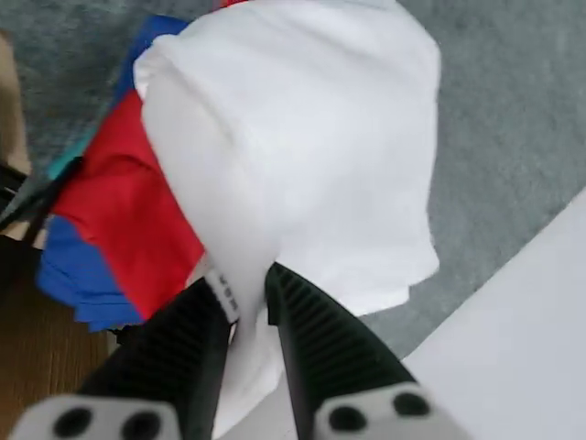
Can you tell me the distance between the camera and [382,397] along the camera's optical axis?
3.08 inches

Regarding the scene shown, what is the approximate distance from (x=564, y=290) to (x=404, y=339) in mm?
154

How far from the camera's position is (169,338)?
3.75 inches

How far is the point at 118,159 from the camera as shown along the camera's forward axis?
7.67 inches

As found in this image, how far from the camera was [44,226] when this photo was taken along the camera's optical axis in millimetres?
219

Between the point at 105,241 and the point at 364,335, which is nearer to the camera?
the point at 364,335

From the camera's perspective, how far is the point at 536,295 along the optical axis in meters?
0.40

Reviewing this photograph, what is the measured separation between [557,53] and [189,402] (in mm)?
344

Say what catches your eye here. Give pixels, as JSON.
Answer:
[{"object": "white shirt", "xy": [302, 138]}]

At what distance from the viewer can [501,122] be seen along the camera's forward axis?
0.32 meters

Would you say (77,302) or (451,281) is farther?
(451,281)

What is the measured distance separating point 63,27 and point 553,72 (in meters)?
0.32

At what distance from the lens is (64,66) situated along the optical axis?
7.78 inches

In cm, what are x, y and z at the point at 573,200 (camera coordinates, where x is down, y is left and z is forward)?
(-1.4, -27.7, 40.4)

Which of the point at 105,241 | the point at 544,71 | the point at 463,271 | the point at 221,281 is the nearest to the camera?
the point at 221,281

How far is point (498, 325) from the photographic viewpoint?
404 millimetres

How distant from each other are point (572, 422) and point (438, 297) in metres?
0.14

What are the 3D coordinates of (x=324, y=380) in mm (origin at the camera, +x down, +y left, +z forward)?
(34, -8, 86)
